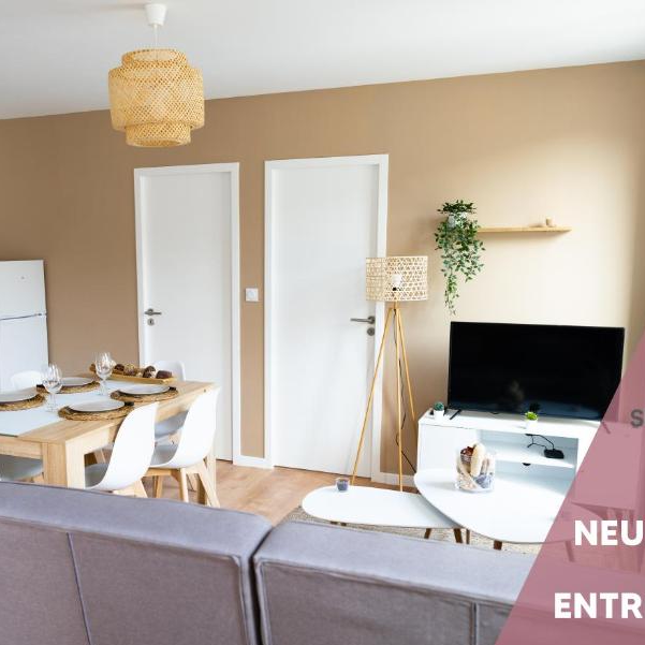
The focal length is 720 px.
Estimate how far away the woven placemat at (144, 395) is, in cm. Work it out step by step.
Opposite edges: (110, 396), (177, 390)
Physical span ≈ 33.7 cm
Apparent span = sqrt((177 - 110)^2 + (396 - 390)^2) = 67 px
Distance from the camera = focal length * physical span / apparent span = 720 * 33.7 / 67 = 362.1 cm
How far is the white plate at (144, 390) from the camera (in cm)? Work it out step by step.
Opposite edges: (113, 394), (175, 389)
Physical span ≈ 32.5 cm
Apparent span = sqrt((175 - 113)^2 + (394 - 389)^2) = 62 px
Distance from the camera = focal length * physical span / apparent span = 720 * 32.5 / 62 = 377.4 cm
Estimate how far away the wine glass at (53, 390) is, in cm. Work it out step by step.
Opposite edges: (52, 363), (52, 411)
Physical span ≈ 23.4 cm
Apparent span = 411 - 363 = 48 px
Distance from the camera = focal length * physical span / apparent span = 720 * 23.4 / 48 = 351.0 cm
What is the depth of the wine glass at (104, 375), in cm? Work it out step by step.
Opposite edges: (110, 353), (101, 392)
Physical span ≈ 20.9 cm
Apparent span = sqrt((110 - 101)^2 + (392 - 353)^2) = 40 px
Distance from the camera = focal length * physical span / apparent span = 720 * 20.9 / 40 = 376.2 cm
